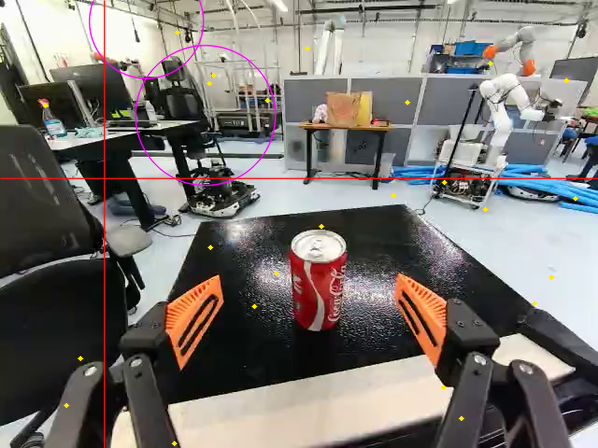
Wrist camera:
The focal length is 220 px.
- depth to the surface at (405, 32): 5.65m
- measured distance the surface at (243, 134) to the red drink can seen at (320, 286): 5.83m
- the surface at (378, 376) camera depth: 0.21m
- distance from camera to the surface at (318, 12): 5.26m
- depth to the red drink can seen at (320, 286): 0.21m
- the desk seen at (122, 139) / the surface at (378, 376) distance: 1.97m
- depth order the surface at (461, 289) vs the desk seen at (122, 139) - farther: The desk seen at (122, 139)
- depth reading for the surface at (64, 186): 0.66m
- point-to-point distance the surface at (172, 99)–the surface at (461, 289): 2.68m
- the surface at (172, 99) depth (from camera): 2.09m
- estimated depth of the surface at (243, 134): 5.29m
